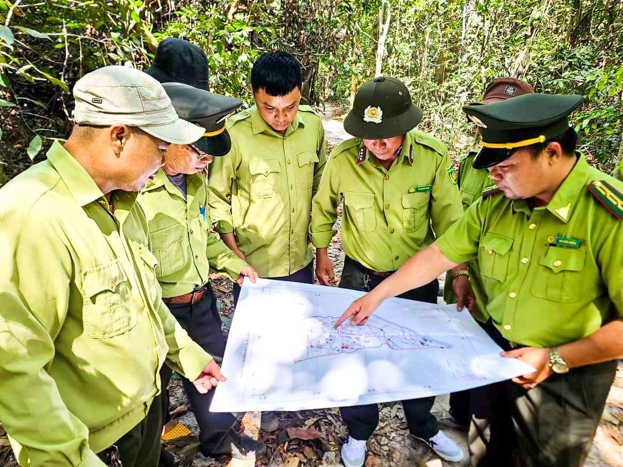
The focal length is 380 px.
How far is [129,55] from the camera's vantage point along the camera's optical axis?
3.41m

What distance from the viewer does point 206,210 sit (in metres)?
2.12

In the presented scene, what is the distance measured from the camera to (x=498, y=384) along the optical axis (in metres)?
1.76

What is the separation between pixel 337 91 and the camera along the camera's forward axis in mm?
15453

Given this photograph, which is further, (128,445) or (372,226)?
(372,226)

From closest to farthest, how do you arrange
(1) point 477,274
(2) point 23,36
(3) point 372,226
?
(1) point 477,274
(3) point 372,226
(2) point 23,36

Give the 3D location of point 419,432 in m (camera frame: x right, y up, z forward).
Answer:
(0.64, -1.18, 2.24)

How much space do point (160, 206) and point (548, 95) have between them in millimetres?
1646

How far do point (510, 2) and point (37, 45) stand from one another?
7.94m

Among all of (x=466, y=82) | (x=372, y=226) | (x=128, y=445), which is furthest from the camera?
(x=466, y=82)

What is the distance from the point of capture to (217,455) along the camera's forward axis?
2189 mm

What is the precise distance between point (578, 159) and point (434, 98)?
9690 mm

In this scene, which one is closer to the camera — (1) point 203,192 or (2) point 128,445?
(2) point 128,445

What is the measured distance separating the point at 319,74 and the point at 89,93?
6.68 meters

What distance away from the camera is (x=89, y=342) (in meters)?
1.10

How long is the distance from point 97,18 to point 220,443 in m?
3.27

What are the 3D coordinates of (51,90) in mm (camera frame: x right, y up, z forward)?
(-2409, 1326, 3496)

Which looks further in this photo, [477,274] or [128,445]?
[477,274]

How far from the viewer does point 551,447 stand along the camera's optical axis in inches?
55.5

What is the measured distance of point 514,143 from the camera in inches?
49.6

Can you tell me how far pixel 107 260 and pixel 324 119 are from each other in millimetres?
12814

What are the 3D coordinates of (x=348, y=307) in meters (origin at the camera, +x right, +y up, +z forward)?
(0.17, -0.34, 1.75)

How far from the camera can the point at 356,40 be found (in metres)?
7.44
